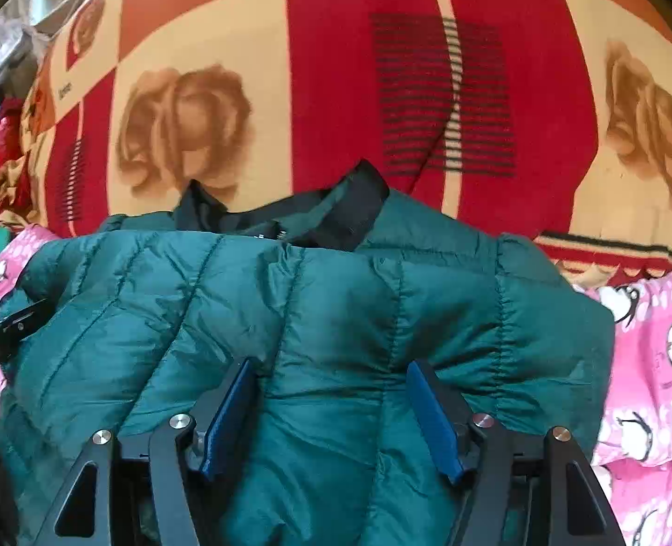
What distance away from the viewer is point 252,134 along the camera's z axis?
213 millimetres

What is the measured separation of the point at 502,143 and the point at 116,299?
0.27m

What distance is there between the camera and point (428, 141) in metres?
0.19

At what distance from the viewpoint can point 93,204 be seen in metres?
0.28

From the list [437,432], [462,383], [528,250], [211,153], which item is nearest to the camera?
[437,432]

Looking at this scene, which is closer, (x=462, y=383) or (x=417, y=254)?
(x=462, y=383)

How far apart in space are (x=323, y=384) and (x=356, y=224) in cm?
10.5

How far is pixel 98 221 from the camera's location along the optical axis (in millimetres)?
287

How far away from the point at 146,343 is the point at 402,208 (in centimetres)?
16.5

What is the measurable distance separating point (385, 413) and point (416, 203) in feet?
0.44

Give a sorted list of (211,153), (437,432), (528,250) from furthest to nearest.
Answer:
(211,153), (528,250), (437,432)

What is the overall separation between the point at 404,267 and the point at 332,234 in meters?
0.06

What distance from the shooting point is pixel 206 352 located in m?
0.11

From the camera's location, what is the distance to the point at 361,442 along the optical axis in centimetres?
9.3

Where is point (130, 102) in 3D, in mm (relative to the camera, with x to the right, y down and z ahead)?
(-237, -206, 228)

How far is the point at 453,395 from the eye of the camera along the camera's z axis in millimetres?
85

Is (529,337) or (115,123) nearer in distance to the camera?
(529,337)

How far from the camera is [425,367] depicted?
10.2 cm

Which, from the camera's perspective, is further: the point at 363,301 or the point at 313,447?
the point at 363,301

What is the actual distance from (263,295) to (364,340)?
0.05 m

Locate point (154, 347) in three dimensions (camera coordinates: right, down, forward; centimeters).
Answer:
(-8.2, 3.3, 10.8)

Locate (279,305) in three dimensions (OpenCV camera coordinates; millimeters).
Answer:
(-25, 14, 124)

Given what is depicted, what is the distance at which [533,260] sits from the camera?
150mm
